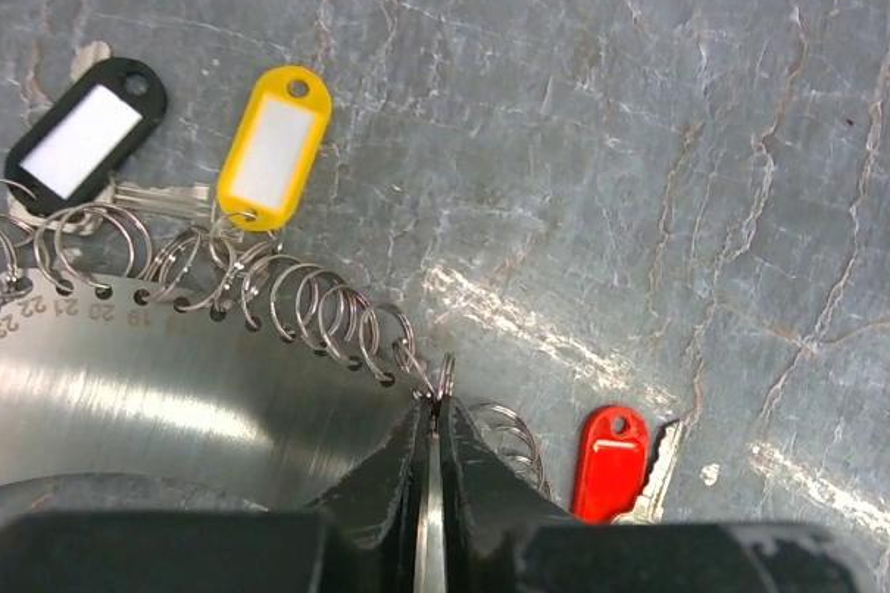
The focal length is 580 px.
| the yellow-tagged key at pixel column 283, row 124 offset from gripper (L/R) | 1.7 in left. |
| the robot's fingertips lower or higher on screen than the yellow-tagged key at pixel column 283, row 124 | Lower. |
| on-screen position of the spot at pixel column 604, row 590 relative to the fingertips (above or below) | Below. |
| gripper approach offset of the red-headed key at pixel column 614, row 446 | 0.3 in. |
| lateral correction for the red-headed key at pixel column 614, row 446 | 2.2 in right. |
